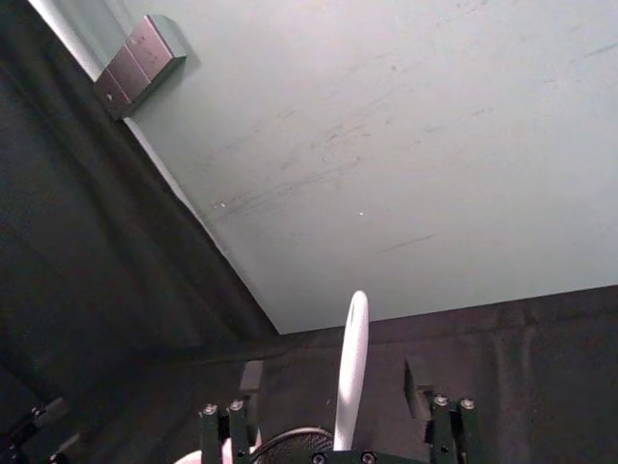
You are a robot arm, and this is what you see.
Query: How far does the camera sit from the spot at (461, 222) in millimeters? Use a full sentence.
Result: Seen from the camera, the spot at (461, 222) lies at a depth of 692 mm.
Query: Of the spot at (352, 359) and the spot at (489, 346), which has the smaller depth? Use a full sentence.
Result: In this photo, of the spot at (352, 359) and the spot at (489, 346), the one closer to the camera is the spot at (352, 359).
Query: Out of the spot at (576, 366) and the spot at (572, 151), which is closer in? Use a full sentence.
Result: Of the two, the spot at (576, 366) and the spot at (572, 151), the one nearest the camera is the spot at (576, 366).
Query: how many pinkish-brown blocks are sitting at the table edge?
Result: just one
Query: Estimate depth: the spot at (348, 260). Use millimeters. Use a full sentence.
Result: The distance between the lens and the spot at (348, 260) is 848 mm.
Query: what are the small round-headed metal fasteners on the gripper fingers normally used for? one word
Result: Fastening
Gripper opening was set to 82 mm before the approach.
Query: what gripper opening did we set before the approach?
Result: 82 mm
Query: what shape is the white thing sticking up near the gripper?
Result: It's long and thin with a rounded tip.
